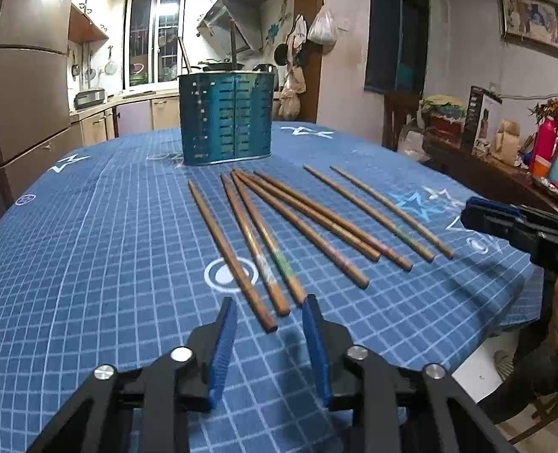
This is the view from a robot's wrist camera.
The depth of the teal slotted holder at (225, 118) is 35.1 cm.
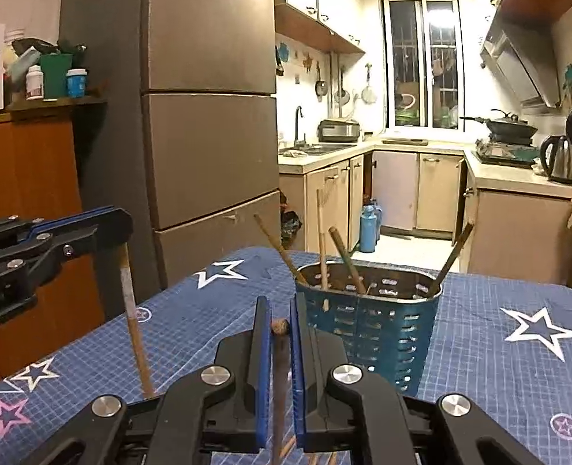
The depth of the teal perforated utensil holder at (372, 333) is 33.3 cm.
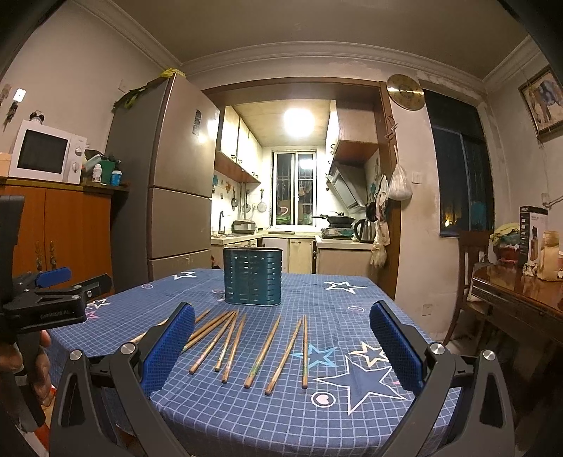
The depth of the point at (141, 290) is 54.8 cm.
